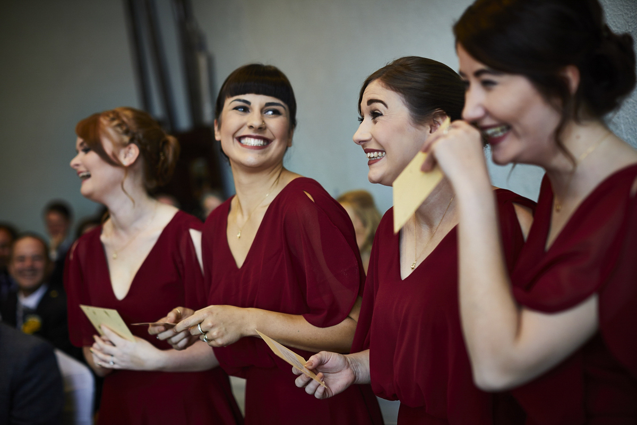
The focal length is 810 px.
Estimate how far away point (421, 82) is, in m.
1.388
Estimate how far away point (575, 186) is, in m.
1.135
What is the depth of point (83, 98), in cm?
485.5
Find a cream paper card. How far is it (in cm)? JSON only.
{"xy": [414, 187], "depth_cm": 116.5}
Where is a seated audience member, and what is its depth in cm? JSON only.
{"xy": [58, 238], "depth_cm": 429.2}
